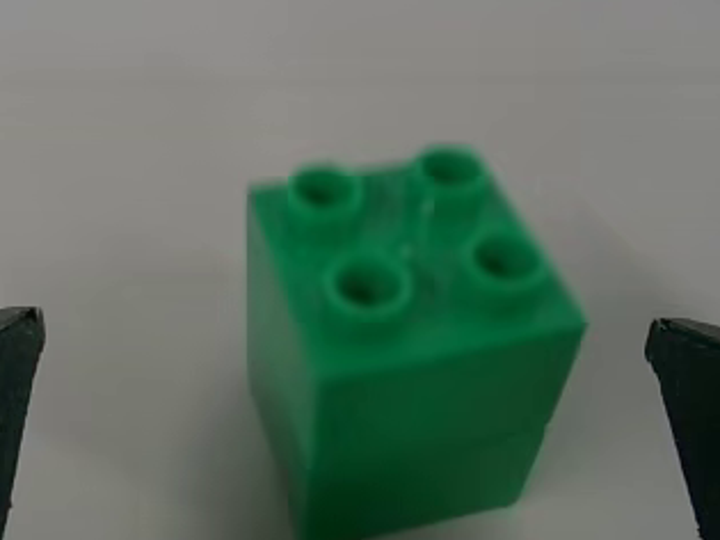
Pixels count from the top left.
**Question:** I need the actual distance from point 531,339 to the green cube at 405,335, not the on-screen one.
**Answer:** 1.5cm

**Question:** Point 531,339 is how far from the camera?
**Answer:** 11.2cm

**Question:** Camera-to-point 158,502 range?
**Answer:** 12.6cm

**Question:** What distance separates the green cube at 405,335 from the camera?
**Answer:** 11.1cm

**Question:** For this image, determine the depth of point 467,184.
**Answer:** 12.4cm

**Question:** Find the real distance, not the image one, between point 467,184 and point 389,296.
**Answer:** 2.1cm

